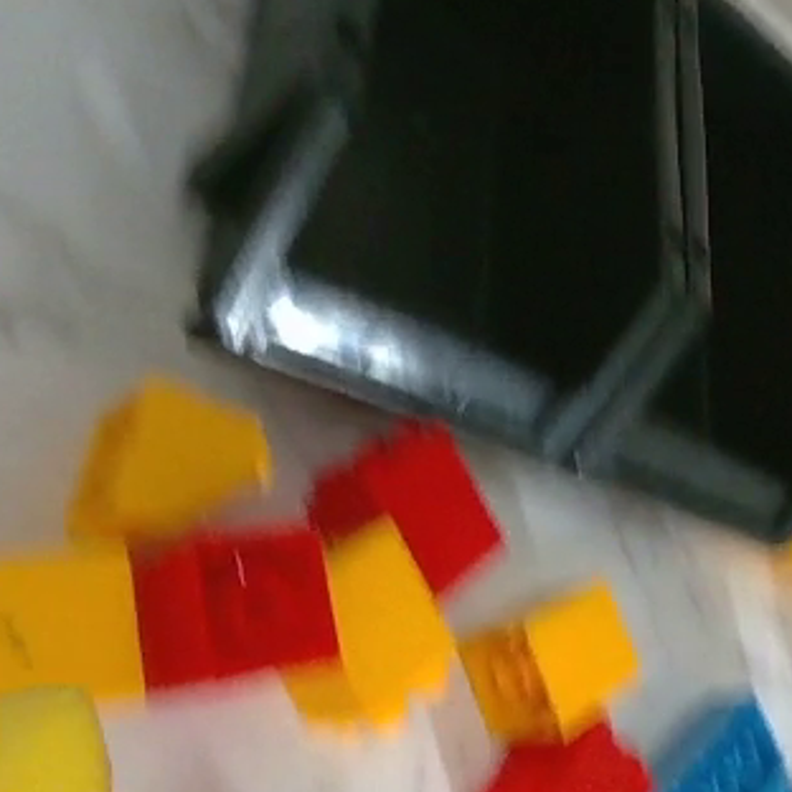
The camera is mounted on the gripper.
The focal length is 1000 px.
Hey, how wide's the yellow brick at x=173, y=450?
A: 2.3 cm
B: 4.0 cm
B: 4.0 cm
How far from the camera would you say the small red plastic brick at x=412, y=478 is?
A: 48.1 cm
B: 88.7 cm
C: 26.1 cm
C: 26.1 cm
